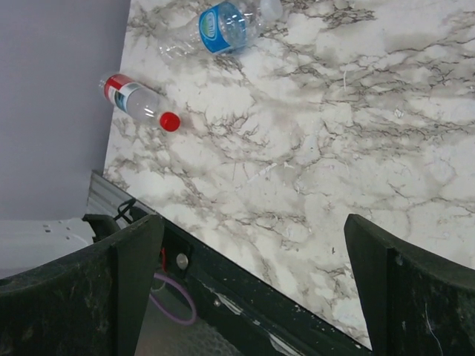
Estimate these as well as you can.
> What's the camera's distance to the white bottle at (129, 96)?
Approx. 57cm
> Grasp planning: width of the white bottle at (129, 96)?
Approx. 6cm
